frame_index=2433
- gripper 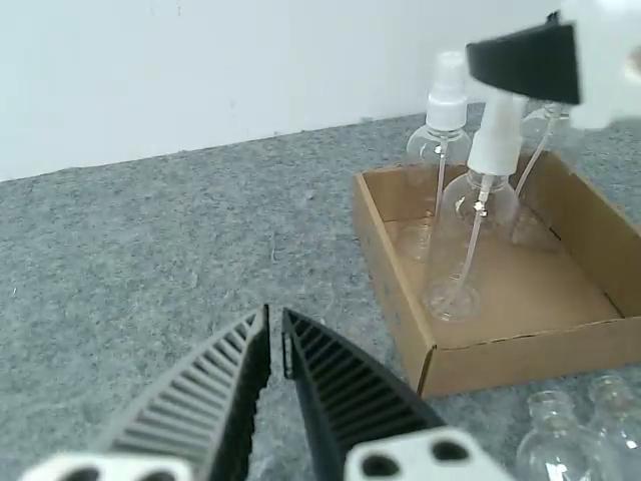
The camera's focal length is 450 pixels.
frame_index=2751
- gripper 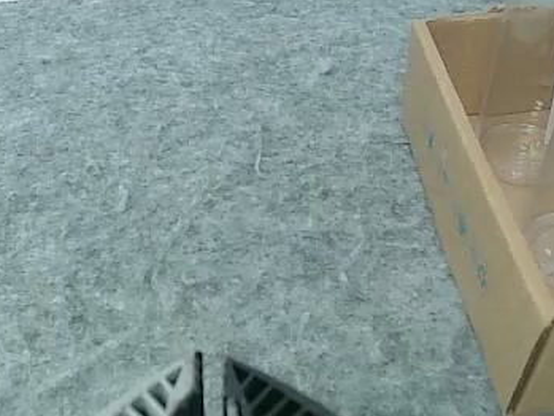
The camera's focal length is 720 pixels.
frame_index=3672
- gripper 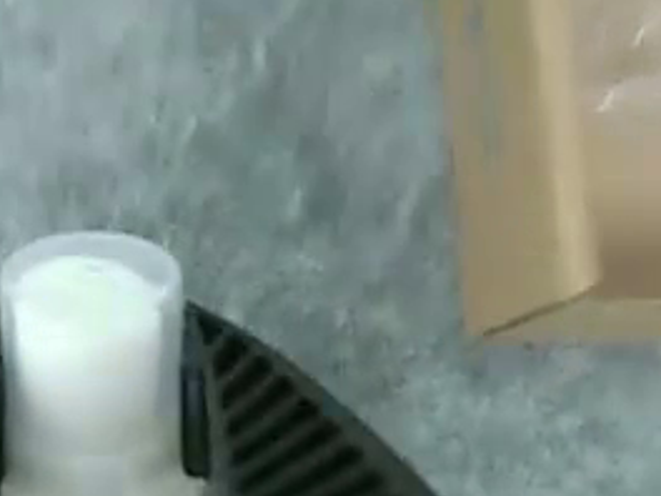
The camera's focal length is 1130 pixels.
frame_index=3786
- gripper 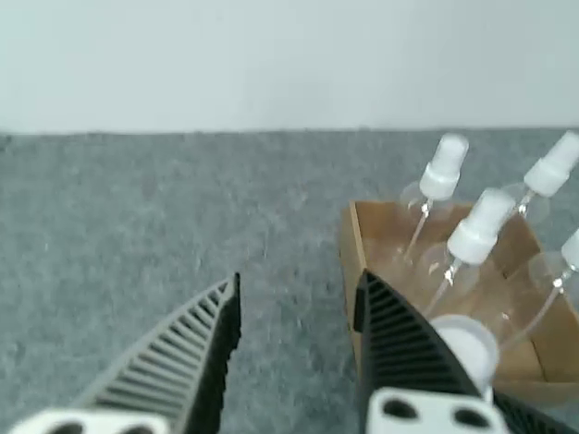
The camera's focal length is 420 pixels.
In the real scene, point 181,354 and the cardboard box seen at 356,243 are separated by 9.5 in, point to point.
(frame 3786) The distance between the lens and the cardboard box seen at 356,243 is 12.6 in.
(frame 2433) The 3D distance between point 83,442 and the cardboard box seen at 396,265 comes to 7.6 in.
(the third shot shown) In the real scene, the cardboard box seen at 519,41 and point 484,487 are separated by 3.7 in, point to point.
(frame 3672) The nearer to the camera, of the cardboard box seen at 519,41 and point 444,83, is the cardboard box seen at 519,41.
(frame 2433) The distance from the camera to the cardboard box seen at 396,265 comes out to 10.1 in.
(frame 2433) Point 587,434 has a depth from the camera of 9.3 in.
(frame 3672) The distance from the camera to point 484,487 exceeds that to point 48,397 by 5.0 in.
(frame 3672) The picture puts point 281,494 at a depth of 4.2 in.
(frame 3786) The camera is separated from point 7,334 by 11.9 in.
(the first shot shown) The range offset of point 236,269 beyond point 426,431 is 9.8 in.
